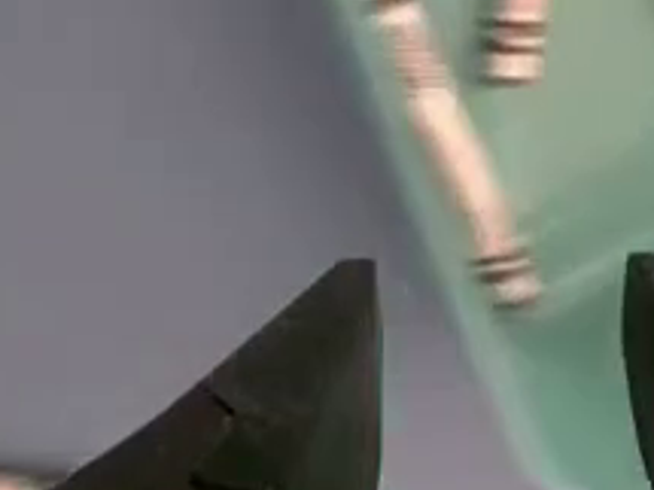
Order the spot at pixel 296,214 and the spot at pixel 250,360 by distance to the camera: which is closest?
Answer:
the spot at pixel 250,360
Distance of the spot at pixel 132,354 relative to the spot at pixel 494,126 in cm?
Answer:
8.2 cm
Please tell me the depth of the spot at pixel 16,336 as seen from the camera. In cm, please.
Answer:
18.8 cm
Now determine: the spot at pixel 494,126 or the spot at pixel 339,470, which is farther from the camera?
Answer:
the spot at pixel 494,126
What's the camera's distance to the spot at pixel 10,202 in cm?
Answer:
18.0 cm
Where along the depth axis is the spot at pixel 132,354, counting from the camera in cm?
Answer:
19.5 cm
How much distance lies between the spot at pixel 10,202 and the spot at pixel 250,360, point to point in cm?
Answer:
11.0 cm
